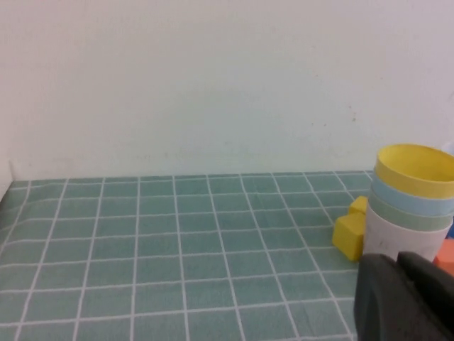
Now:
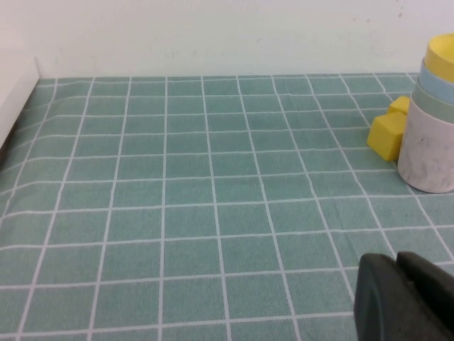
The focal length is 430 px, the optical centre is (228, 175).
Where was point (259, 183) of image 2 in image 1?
[229, 287]
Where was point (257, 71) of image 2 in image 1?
[226, 170]
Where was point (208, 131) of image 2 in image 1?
[180, 231]
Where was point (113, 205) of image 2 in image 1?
[81, 315]
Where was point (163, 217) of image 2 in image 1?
[132, 327]
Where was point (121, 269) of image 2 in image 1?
out of view
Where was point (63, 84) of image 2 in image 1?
[36, 187]
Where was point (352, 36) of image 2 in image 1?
[312, 139]
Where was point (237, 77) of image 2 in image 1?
[207, 176]
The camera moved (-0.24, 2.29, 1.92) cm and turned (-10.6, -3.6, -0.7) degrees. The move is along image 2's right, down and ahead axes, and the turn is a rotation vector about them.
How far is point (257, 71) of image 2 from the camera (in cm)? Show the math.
Match in image 1: (226, 170)
Lens distortion: small
Without the rotation = (226, 170) rotated by (10.6, 3.6, 0.7) degrees = (254, 89)
Parallax in y = 89 - 71 = 18 px
Pixels from centre = 89 - 175 = -86 px
Depth = (focal length * move down - pixels from centre * move ahead) / parallax = (430 * 2.29 - (-86) * 1.92) / 18 = (984.7 - (-165.12)) / 18 = 1149.82 / 18 = 63.9 cm
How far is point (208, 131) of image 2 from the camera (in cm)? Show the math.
Match in image 1: (180, 231)
Lens distortion: small
Without the rotation = (180, 231) rotated by (10.6, 3.6, 0.7) degrees = (207, 151)
Parallax in y = 151 - 131 = 20 px
Pixels from centre = 151 - 175 = -24 px
Depth = (focal length * move down - pixels from centre * move ahead) / parallax = (430 * 2.29 - (-24) * 1.92) / 20 = (984.7 - (-46.08)) / 20 = 1030.78 / 20 = 51.5 cm
